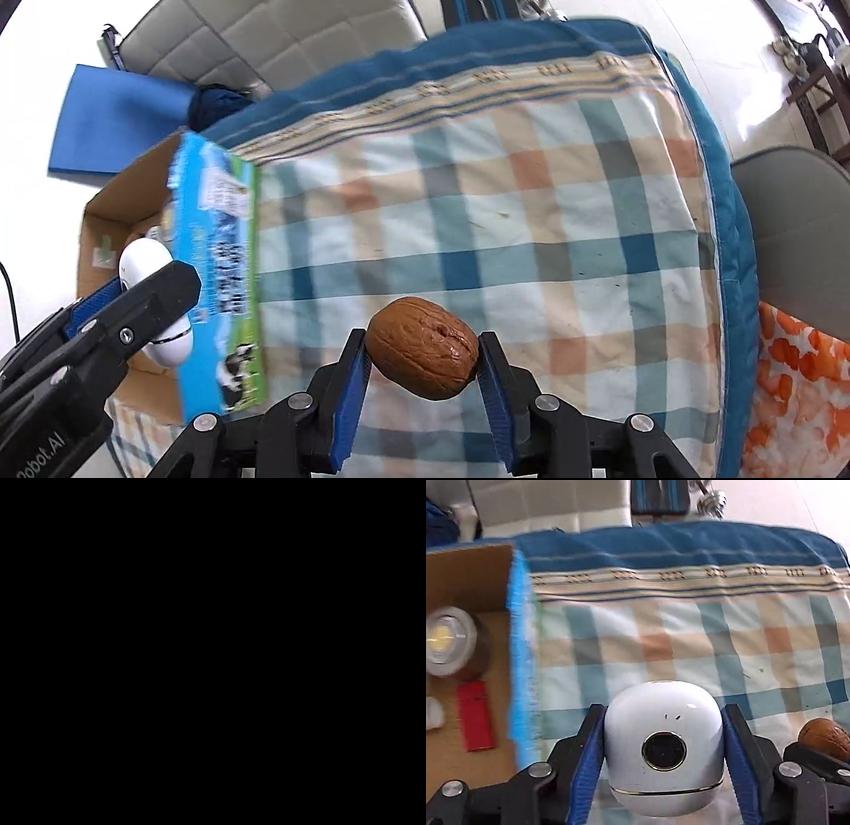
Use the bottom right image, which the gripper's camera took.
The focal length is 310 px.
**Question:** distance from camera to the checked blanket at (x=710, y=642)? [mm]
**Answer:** 327 mm.

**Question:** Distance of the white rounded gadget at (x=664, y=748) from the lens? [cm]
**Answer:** 11.0 cm.

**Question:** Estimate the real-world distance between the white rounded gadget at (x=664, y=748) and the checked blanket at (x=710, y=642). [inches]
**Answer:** 9.2 in.

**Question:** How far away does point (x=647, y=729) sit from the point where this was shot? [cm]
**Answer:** 11.2 cm.

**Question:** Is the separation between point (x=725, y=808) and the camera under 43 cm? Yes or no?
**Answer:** Yes.

